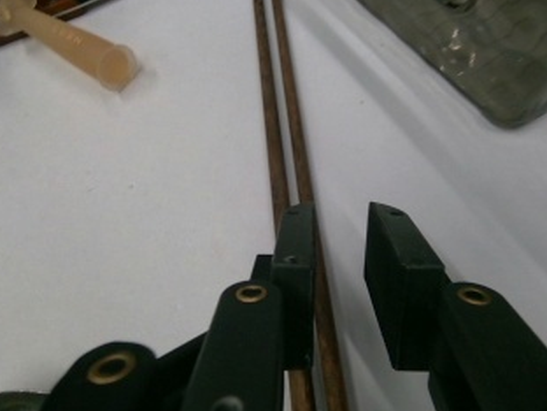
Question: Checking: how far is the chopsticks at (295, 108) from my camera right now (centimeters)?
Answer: 15.8 centimeters.

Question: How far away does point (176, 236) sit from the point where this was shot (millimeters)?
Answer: 145 millimeters.

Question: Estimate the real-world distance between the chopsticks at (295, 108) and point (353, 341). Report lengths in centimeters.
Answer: 9.4 centimeters.

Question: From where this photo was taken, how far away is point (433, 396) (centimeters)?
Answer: 6.9 centimeters.

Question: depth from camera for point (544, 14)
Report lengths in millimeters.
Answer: 103 millimeters.

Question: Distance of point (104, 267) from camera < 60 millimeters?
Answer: No.

